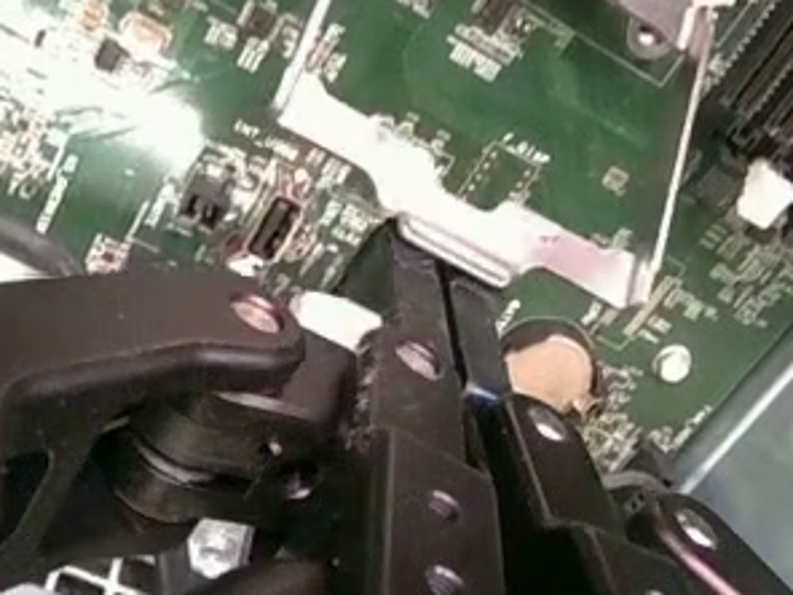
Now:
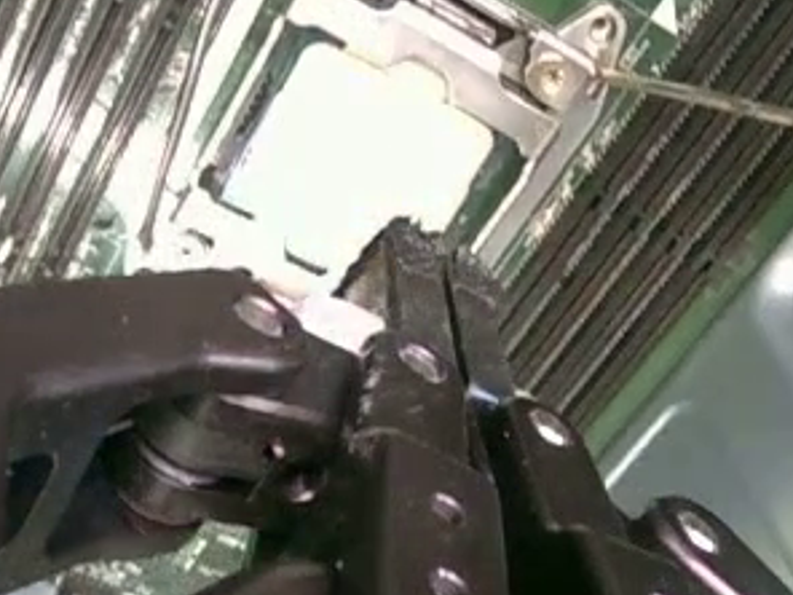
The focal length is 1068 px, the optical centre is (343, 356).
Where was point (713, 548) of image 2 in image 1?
on the gripper
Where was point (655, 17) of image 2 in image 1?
out of view
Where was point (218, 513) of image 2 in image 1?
on the gripper
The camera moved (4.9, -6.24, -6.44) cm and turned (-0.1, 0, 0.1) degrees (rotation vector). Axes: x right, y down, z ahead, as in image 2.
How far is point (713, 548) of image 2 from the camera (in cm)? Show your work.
In image 1: it moves with the camera, so can't triangulate
Depth ~ 11.7 cm
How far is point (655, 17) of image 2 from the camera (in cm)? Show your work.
In image 1: out of view, so can't triangulate
Depth ~ 20.9 cm
